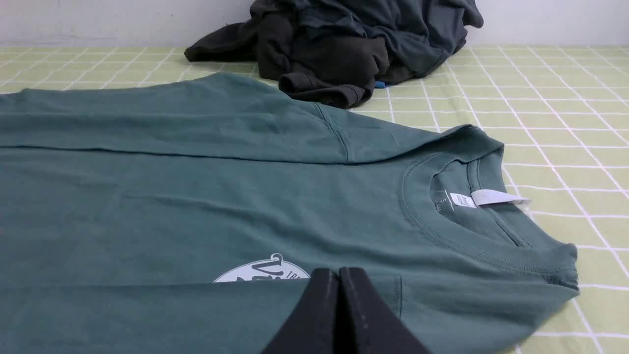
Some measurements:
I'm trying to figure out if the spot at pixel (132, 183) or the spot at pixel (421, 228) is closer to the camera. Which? The spot at pixel (421, 228)
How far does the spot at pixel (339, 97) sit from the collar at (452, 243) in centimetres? 25.2 centimeters
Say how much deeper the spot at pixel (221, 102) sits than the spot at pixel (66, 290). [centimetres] 20.0 centimeters
